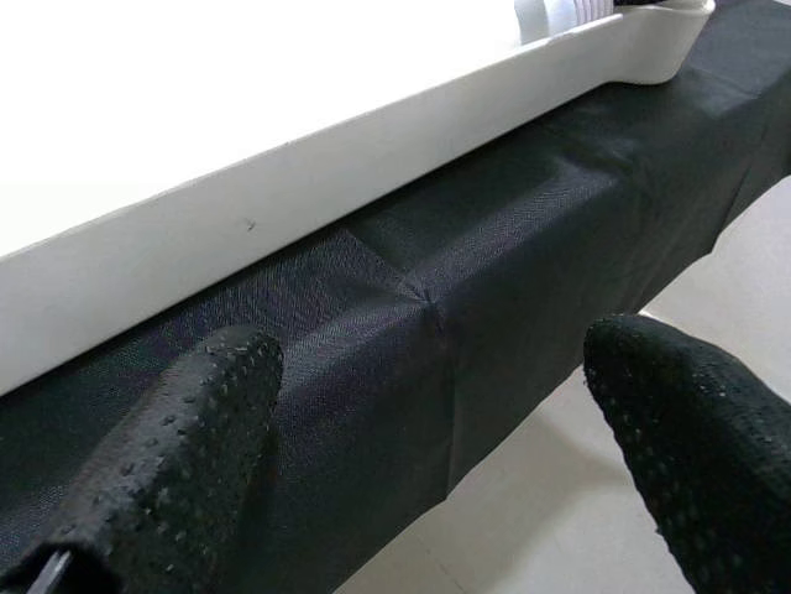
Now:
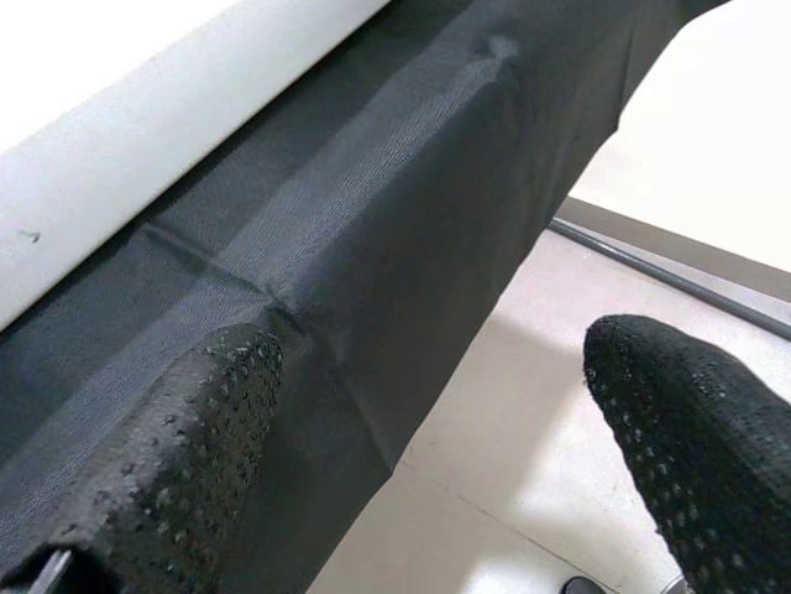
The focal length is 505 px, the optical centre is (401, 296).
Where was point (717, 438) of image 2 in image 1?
on the gripper
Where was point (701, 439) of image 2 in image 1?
on the gripper
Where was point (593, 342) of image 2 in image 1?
on the gripper
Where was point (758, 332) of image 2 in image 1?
hidden
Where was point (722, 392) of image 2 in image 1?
on the gripper
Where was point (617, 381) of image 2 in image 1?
on the gripper
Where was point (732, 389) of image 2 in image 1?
on the gripper
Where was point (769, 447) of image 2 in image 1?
on the gripper
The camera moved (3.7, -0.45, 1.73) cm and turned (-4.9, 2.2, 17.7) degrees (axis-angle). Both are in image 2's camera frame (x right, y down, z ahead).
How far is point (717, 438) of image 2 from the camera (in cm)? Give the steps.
Match in image 1: it moves with the camera, so can't triangulate
Depth by eye ~ 6.3 cm
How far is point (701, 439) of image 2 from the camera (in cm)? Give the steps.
Match in image 1: it moves with the camera, so can't triangulate
Depth by eye ~ 6.6 cm
